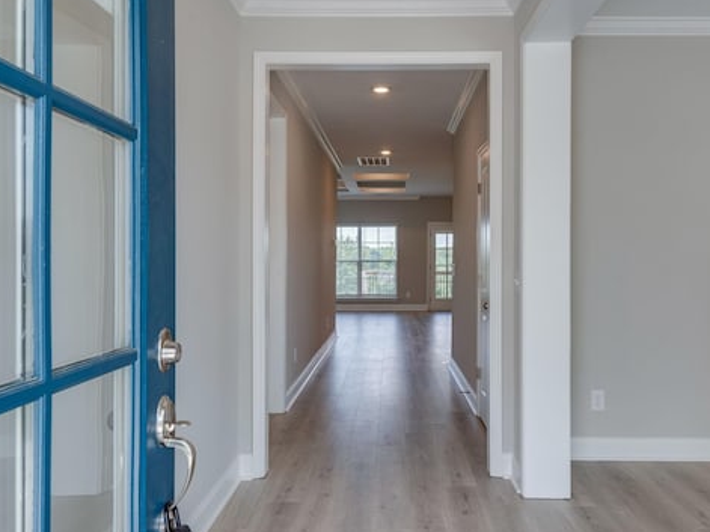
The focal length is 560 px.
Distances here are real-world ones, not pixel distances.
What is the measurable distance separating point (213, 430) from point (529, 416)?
1508 mm

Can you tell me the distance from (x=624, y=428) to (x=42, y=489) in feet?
10.5

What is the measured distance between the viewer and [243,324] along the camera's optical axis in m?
3.07

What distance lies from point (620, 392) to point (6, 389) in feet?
10.6

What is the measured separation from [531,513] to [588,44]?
257 cm

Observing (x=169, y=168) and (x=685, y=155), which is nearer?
(x=169, y=168)

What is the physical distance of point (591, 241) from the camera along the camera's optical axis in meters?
3.17

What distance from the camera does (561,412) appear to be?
8.85ft

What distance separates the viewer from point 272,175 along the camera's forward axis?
4455 mm

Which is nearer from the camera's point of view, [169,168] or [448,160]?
[169,168]

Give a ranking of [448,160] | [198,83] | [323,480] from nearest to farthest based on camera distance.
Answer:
[198,83]
[323,480]
[448,160]

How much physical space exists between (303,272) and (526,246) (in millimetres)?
3043

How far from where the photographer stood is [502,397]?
296 centimetres

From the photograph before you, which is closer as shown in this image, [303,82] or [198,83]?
[198,83]

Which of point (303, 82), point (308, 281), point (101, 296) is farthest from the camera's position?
point (308, 281)

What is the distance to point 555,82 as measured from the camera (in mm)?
2680

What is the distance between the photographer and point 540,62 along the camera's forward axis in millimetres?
2686

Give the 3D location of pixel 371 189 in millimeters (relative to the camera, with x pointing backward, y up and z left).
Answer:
(-11135, 1533, -344)

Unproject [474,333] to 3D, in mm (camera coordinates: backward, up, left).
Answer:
(-4539, -555, -980)

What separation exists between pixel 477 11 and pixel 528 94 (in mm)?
606

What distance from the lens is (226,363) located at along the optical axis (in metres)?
2.85

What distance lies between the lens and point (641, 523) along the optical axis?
2.43 metres

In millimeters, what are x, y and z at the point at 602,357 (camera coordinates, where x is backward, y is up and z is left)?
(-3169, -534, -1439)
